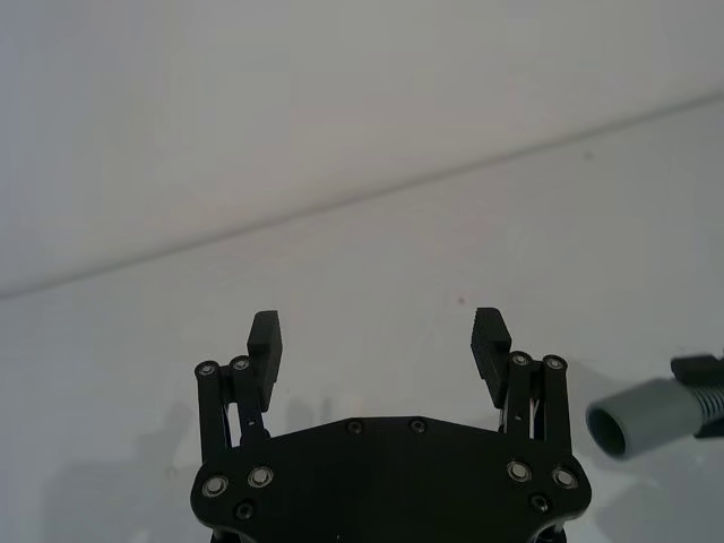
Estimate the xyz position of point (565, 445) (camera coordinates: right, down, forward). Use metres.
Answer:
(0.057, 0.048, 0.124)

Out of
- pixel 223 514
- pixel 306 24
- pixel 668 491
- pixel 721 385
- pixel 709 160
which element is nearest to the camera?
pixel 223 514

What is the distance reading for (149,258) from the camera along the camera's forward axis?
0.439 metres

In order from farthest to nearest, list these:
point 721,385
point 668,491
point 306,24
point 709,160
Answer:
point 709,160
point 306,24
point 668,491
point 721,385

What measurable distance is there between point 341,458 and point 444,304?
271 mm

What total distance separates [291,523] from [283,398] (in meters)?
0.238

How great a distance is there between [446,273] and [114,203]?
12.09 inches

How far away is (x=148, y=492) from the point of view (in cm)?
28.5

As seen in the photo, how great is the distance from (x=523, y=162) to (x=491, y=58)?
0.413 feet

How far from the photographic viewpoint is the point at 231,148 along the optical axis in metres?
0.400

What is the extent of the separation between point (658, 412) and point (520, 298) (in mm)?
186

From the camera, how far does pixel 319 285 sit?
397 millimetres

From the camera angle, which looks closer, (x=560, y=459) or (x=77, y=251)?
(x=560, y=459)

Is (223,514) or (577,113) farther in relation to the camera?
(577,113)

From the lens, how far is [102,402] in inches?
13.06

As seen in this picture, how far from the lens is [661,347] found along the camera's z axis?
31.1 centimetres

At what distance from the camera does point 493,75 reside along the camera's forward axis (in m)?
0.423

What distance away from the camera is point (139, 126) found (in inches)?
14.22

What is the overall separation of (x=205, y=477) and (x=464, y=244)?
0.343 m

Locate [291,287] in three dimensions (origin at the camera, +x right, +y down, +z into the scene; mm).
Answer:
(-62, 13, 398)

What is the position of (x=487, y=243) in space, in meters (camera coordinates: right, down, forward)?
(0.116, -0.027, 0.409)

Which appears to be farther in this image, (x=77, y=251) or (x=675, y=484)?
(x=77, y=251)

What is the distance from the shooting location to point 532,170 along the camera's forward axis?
480 mm
